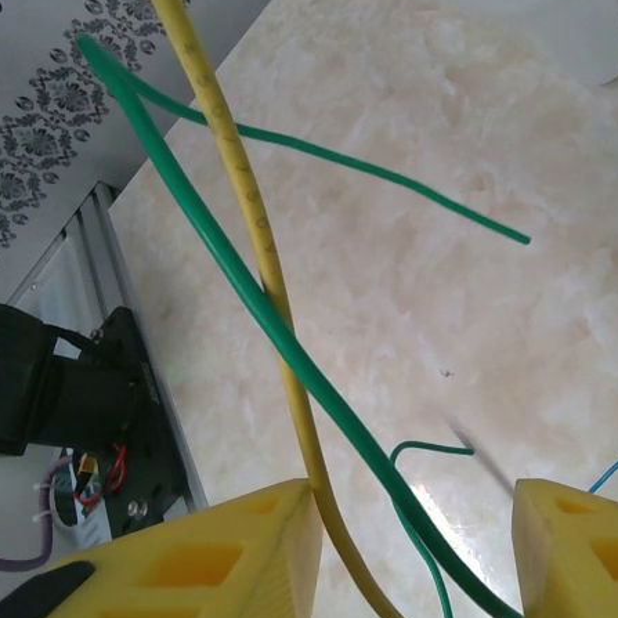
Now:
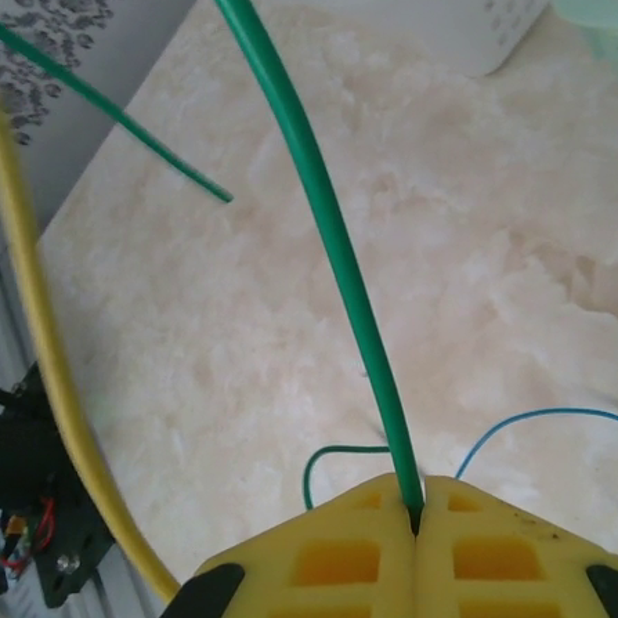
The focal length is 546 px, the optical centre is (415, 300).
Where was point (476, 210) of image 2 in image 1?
[577, 224]
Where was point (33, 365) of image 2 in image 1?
[111, 314]
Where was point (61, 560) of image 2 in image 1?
[131, 506]
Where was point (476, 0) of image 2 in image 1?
[614, 12]
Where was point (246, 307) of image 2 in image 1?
[327, 289]
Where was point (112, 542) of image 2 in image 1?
[179, 495]
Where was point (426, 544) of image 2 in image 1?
on the gripper
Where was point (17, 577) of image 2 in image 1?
[87, 513]
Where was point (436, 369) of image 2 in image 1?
[520, 380]
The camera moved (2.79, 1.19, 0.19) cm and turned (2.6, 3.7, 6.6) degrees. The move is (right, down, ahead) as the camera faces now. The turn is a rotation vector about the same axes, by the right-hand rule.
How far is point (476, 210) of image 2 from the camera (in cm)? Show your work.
Same point in image 1: (577, 224)
Lens distortion: small
With the camera's turn undone = (577, 224) rotated by (-2.6, -3.7, -6.6) degrees = (530, 234)
Parallax in x = 530 - 476 = 54 px
Pixels from centre = 530 - 415 = 115 px
Depth = (focal length * move right - pixels from centre * move ahead) / parallax = (546 * 2.79 - 115 * 0.19) / 54 = (1523.34 - 21.85) / 54 = 1501.49 / 54 = 27.8 cm
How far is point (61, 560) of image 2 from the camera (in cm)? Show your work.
Same point in image 1: (131, 506)
Lens distortion: small
With the camera's turn undone = (131, 506) rotated by (-2.6, -3.7, -6.6) degrees = (107, 578)
Parallax in x = 107 - 61 = 46 px
Pixels from centre = 107 - 415 = -308 px
Depth = (focal length * move right - pixels from centre * move ahead) / parallax = (546 * 2.79 - (-308) * 0.19) / 46 = (1523.34 - (-58.52)) / 46 = 1581.86 / 46 = 34.4 cm
